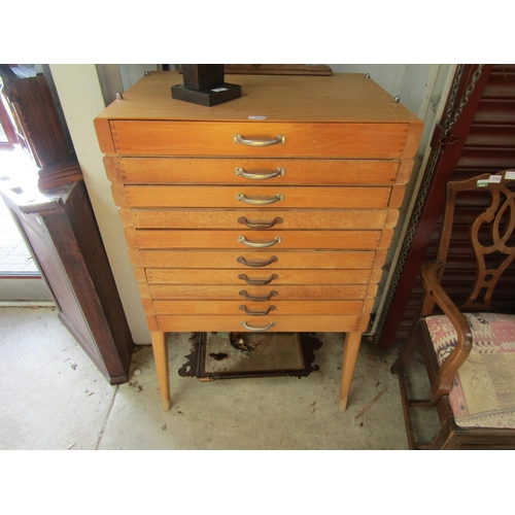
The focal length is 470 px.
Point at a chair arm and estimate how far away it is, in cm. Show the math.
Position in the image: (458, 327)
Edge pixels: (438, 263), (449, 392)
Size in pixels = sqrt((449 - 438)^2 + (392 - 263)^2) = 129 px
Physical size: about 30.8 cm
Depth = focal length * physical size / size in pixels = 470 * 30.8 / 129 = 112.2 cm
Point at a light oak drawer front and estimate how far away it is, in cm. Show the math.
Position in the image: (259, 131)
Edge pixels: (112, 137), (407, 139)
Size in pixels = sqrt((407 - 112)^2 + (139 - 137)^2) = 295 px
Physical size: about 58.3 cm
Depth = focal length * physical size / size in pixels = 470 * 58.3 / 295 = 92.9 cm
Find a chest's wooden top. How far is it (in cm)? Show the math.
Position in the image: (265, 100)
Edge pixels: (101, 112), (419, 122)
Size in pixels = sqrt((419 - 101)^2 + (122 - 112)^2) = 318 px
Physical size: about 67.6 cm
Depth = focal length * physical size / size in pixels = 470 * 67.6 / 318 = 99.9 cm
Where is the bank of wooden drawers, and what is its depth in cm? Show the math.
Position in the image: (289, 231)
Edge pixels: (123, 222), (388, 245)
Size in pixels = sqrt((388 - 123)^2 + (245 - 222)^2) = 266 px
Physical size: about 59.7 cm
Depth = focal length * physical size / size in pixels = 470 * 59.7 / 266 = 105.5 cm
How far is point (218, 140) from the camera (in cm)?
92.6
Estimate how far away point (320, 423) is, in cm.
139.8
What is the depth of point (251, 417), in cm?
141.2
